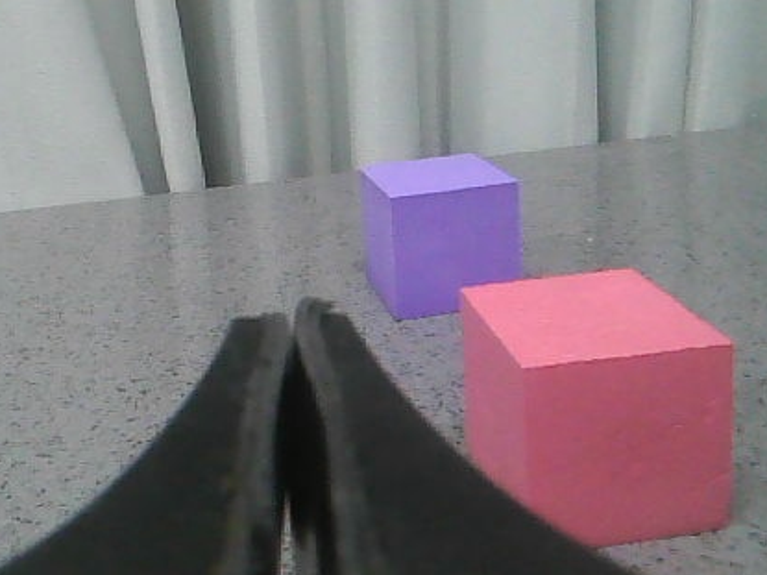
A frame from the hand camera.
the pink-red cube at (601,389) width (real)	8.3 centimeters
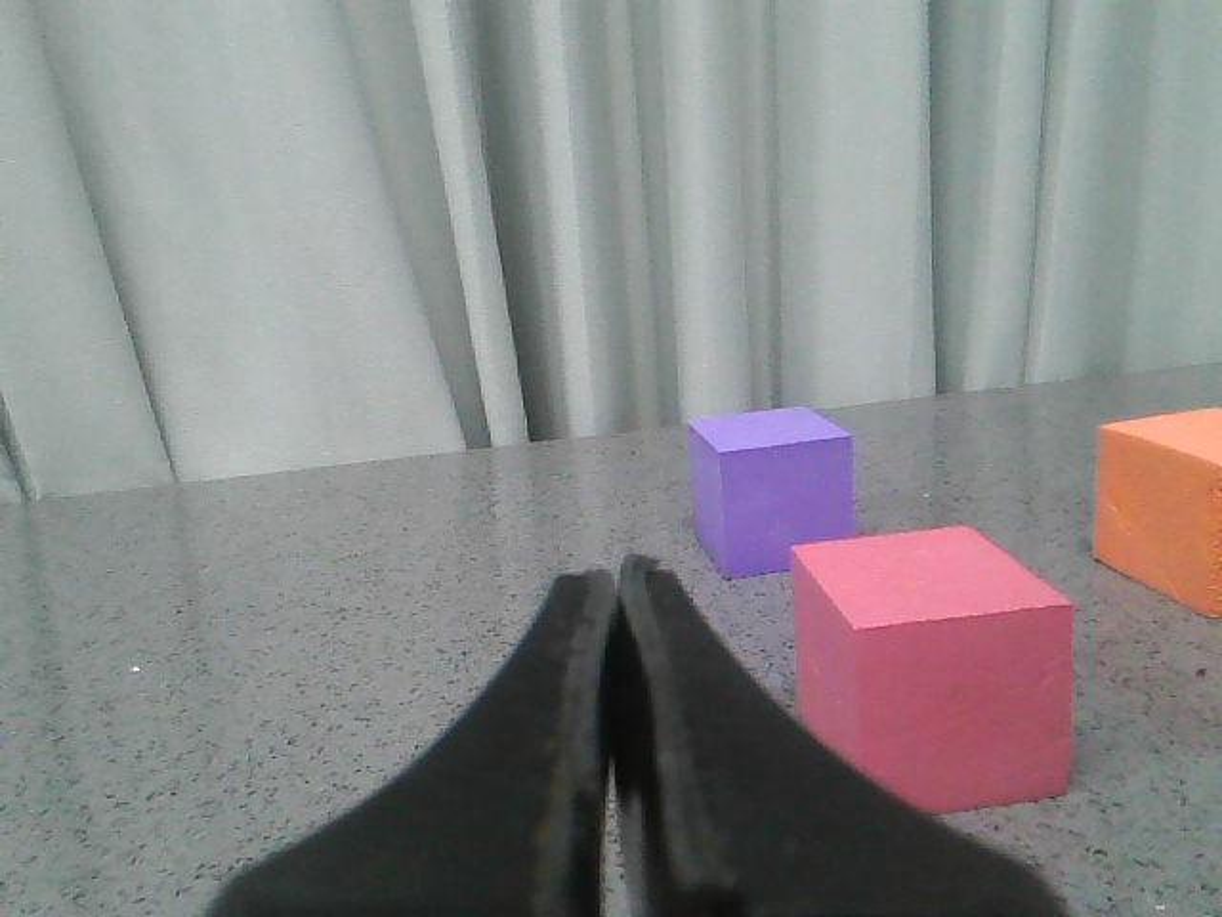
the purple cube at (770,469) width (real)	7.5 centimeters
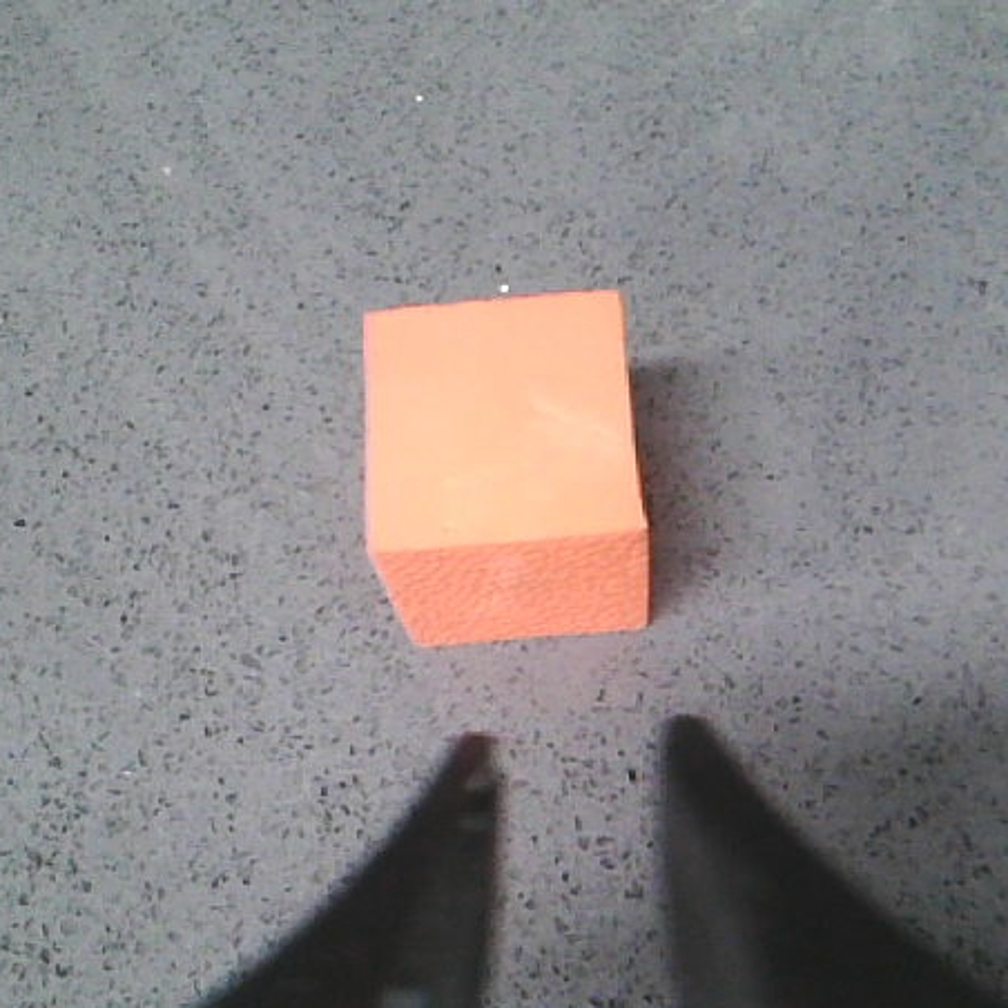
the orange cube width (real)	5.7 centimeters
